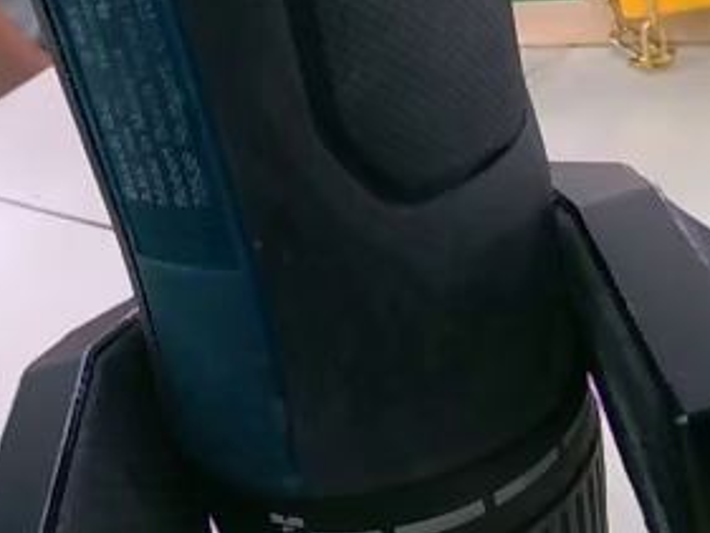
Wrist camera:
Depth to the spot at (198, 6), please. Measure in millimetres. 61 millimetres.
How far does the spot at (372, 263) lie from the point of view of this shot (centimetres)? 6.9 centimetres.
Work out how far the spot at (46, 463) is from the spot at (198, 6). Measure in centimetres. 3.4 centimetres.
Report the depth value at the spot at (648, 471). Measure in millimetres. 65 millimetres.
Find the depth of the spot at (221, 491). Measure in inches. 3.2 inches.
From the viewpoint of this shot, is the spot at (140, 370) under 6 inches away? Yes.
